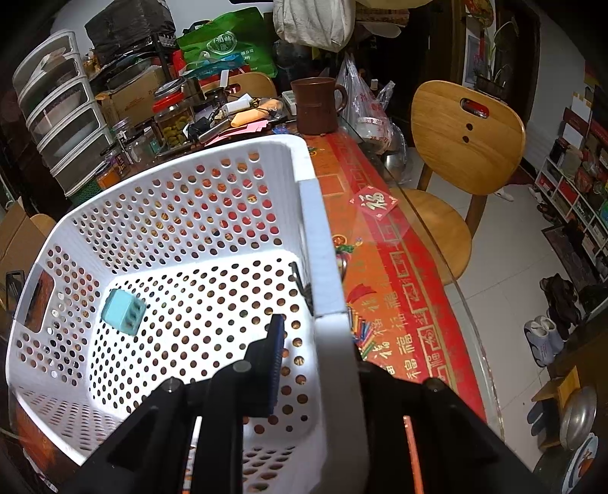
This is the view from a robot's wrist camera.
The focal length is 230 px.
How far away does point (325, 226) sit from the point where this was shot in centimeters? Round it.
approx. 9 centimetres
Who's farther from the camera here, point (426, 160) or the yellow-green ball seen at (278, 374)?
This photo doesn't show any yellow-green ball.
